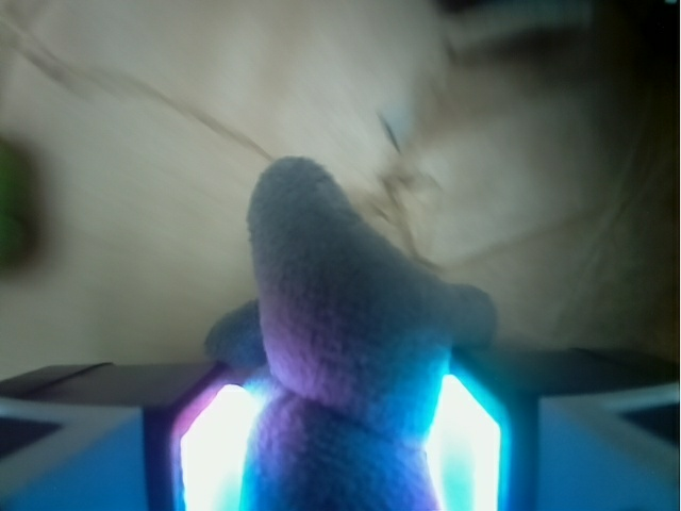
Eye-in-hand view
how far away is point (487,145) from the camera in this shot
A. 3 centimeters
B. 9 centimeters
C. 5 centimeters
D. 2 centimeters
B
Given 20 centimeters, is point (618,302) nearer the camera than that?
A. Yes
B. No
A
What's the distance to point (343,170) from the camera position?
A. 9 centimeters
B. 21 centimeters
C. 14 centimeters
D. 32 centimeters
A
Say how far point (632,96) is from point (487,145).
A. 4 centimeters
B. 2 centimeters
A
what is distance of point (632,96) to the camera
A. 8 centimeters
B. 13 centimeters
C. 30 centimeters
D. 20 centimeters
A
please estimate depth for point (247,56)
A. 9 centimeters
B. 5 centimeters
A
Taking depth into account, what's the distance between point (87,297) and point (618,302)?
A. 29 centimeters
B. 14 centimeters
B
